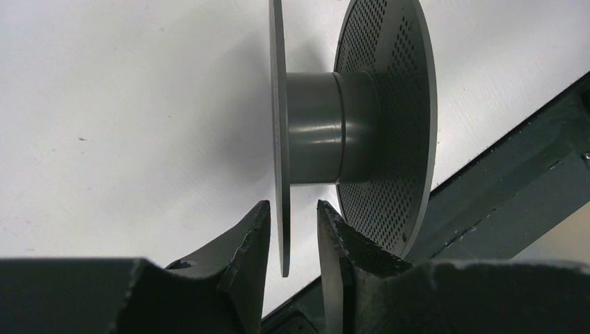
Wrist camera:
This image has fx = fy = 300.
Does the end effector have to travel left to line up with the black two-flanged spool @ (355, 113)? True or false?
False.

How distant is the black perforated spool @ (384, 44) from the gripper fingertips? Answer in millimetres. No need to be exact. Don't use digits.
One hundred five millimetres.

How far does the hand need to go straight ahead to be even with the black two-flanged spool @ (355, 113)? Answer in millimetres. No need to be exact. Don't use digits.
Fifty-nine millimetres.

